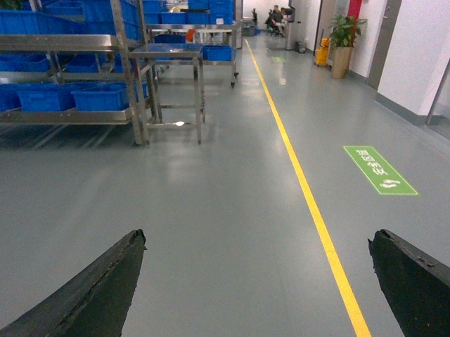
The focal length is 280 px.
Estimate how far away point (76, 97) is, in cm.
220.3
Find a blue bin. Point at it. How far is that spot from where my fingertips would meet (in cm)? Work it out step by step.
Where the fingertips would meet: pixel (255, 238), depth ≈ 10.1 cm
Blue bin: pixel (105, 97), depth ≈ 220.2 cm
Forward = object depth - fingertip depth = 220.2 - 10.1 = 210.1 cm
Right of the fingertips ≈ -98.0 cm
Down from the fingertips ≈ -62.5 cm
Distance = sqrt(forward^2 + right^2 + down^2) = sqrt(210.1^2 + (-98.0)^2 + (-62.5)^2) = 240.1 cm
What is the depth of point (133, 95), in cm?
231.8
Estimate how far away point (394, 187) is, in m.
1.958
